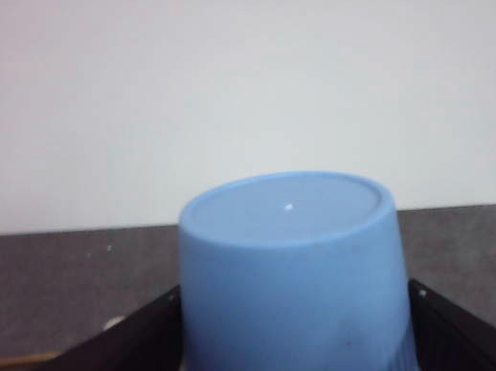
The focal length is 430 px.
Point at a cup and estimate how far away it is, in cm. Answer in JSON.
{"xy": [301, 341], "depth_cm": 9.3}
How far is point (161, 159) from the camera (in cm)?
61.8
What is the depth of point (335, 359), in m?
0.095
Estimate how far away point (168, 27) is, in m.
0.549
